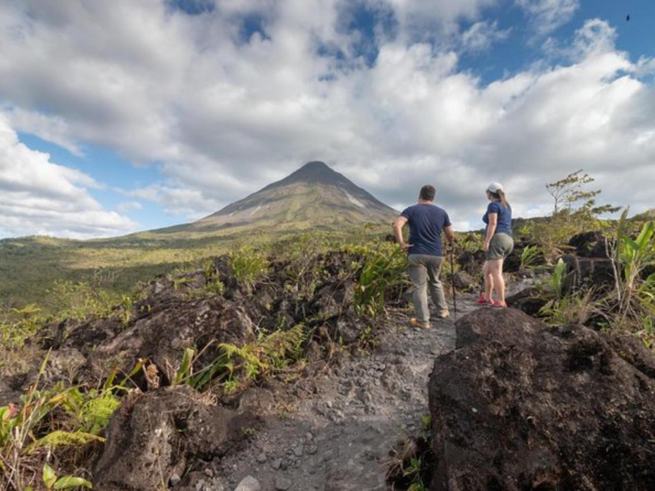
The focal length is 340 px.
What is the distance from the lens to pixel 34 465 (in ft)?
9.49

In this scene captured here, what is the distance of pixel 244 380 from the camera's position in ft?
14.6

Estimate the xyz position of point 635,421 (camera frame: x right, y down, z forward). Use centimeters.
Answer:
(184, 106, 211)

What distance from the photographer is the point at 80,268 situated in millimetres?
61353

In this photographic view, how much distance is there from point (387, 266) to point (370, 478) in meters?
3.78

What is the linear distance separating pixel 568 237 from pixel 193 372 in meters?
10.2

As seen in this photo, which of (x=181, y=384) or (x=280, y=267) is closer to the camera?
(x=181, y=384)

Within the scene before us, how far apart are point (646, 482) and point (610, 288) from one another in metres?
3.46

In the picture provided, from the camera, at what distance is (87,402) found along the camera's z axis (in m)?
3.60

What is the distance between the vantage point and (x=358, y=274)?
709 cm

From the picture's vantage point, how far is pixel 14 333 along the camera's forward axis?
6449 millimetres

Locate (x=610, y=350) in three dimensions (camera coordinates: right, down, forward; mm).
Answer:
(2002, 750, 2482)

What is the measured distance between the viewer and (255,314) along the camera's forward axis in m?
6.08

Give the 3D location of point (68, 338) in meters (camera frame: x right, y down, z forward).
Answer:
(-4.53, 1.64, 5.73)

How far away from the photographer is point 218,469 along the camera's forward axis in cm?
325

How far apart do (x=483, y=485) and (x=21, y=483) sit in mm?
3545

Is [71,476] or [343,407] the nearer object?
[71,476]

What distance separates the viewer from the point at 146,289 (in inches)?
323

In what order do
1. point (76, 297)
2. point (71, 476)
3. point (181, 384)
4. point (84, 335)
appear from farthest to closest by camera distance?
1. point (76, 297)
2. point (84, 335)
3. point (181, 384)
4. point (71, 476)

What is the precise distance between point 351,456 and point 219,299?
3151 mm

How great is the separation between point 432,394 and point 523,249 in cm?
764

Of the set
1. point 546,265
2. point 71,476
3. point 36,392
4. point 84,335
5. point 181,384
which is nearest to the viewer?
point 71,476

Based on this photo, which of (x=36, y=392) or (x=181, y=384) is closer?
(x=36, y=392)
